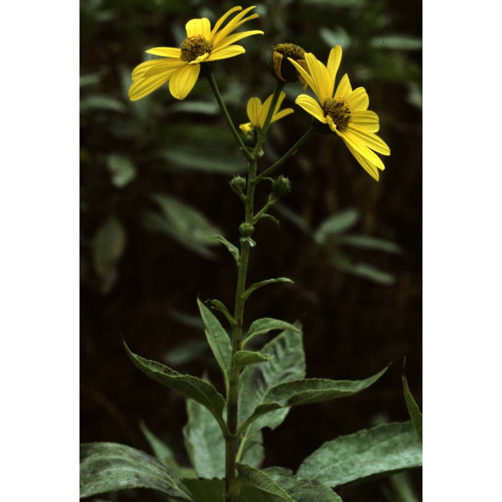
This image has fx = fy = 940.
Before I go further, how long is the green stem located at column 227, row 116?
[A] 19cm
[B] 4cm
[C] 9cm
[B]
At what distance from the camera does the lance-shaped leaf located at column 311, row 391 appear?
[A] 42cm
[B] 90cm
[A]
